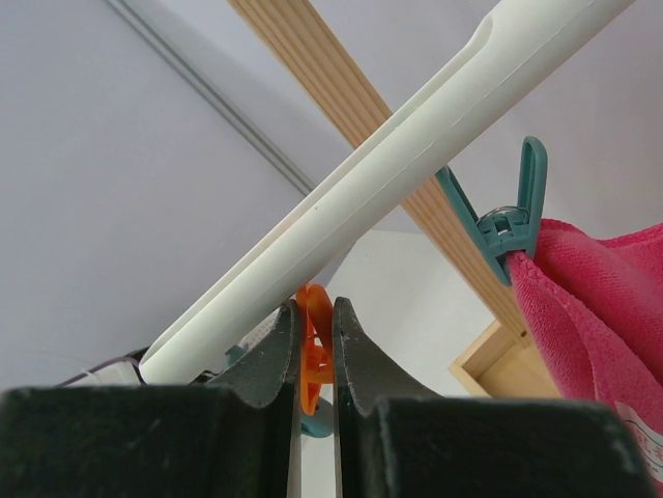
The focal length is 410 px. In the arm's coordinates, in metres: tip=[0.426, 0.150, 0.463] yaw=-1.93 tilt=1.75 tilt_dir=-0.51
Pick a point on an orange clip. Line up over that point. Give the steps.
Orange clip: pixel (317, 337)
Where the gripper would land: (321, 307)
Error right in the image ~ -0.001 m
Error up in the image ~ -0.014 m
Image right, in the arm's axes = (cos(yaw), sin(yaw)) = (cos(-1.93), sin(-1.93)) = (-0.352, -0.936)
Image up, in the arm's axes = (-sin(yaw), cos(yaw)) = (0.936, -0.352)
Move = error right * image right + error up * image up = -0.001 * (-0.352, -0.936) + (-0.014) * (0.936, -0.352) = (-0.013, 0.006) m
Target = tip + move = (0.426, 0.150) + (-0.013, 0.006) = (0.413, 0.156) m
Length of the move = sqrt((-0.013)**2 + 0.006**2) = 0.014 m
Lined up already (within 0.02 m)? 0.014 < 0.02, so yes
